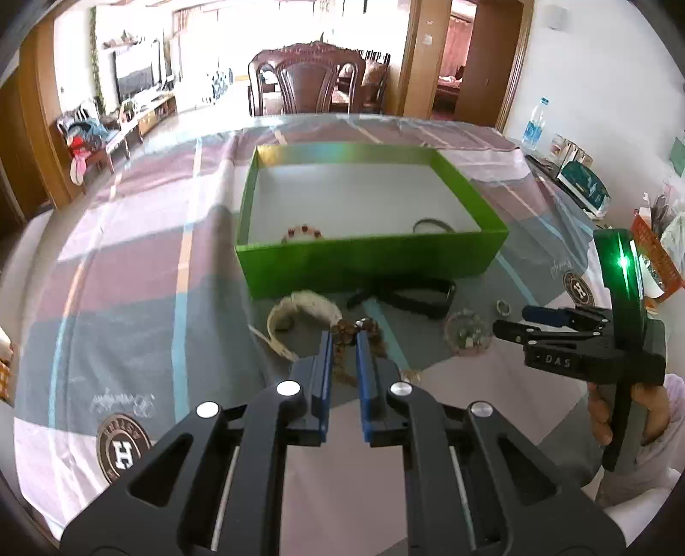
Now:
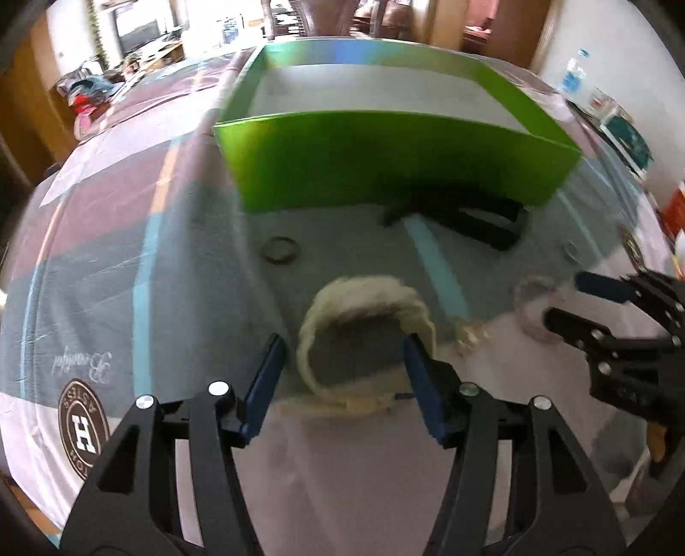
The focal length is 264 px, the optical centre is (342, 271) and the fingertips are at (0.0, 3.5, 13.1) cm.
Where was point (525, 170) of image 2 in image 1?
[457, 257]
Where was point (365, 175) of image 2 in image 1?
[335, 275]
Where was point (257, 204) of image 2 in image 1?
[258, 294]
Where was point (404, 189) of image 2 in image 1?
[364, 278]
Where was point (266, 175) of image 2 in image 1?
[267, 277]
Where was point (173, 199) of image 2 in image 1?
[195, 283]
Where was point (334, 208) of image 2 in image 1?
[313, 295]
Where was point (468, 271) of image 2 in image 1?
[408, 337]
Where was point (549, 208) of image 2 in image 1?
[486, 276]
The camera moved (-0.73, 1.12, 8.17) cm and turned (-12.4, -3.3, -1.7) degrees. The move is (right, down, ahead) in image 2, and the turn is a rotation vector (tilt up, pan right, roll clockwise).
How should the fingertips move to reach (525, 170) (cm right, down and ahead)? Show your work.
In image 1: (457, 257)
Lens distortion: too large to triangulate
Estimated depth ≈ 15.4 cm
Right of the camera ≈ 13.8 cm
Down from the camera ≈ -7.7 cm
Offset = (right, down, depth) − fingertips = (13.8, -7.7, 15.4) − (0.0, 3.5, 13.1) = (13.8, -11.2, 2.3) cm
Would closing now pinch that exact spot? no
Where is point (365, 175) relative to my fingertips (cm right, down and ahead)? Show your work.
In image 1: (335, 275)
Lens distortion: too large to triangulate
Estimated depth ≈ 15.4 cm
Right of the camera ≈ 1.4 cm
Down from the camera ≈ -5.9 cm
Offset = (right, down, depth) − fingertips = (1.4, -5.9, 15.4) − (0.0, 3.5, 13.1) = (1.4, -9.4, 2.3) cm
Would closing now pinch that exact spot? no
